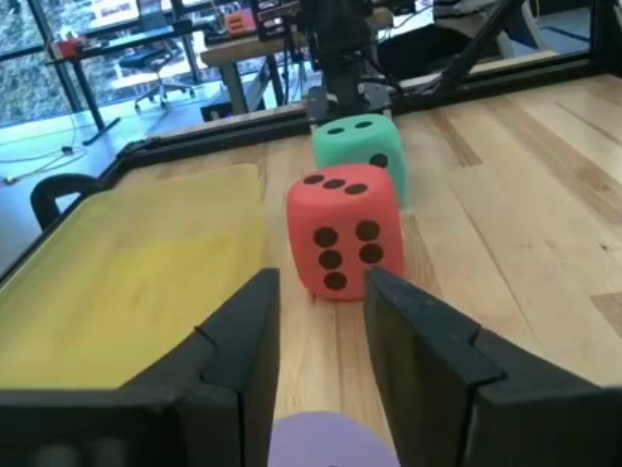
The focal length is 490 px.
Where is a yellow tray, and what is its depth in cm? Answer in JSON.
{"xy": [151, 255], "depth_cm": 50.2}
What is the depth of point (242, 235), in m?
0.494
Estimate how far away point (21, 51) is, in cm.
448.6
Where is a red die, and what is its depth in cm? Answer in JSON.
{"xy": [344, 226], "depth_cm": 33.4}
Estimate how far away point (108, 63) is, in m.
4.391
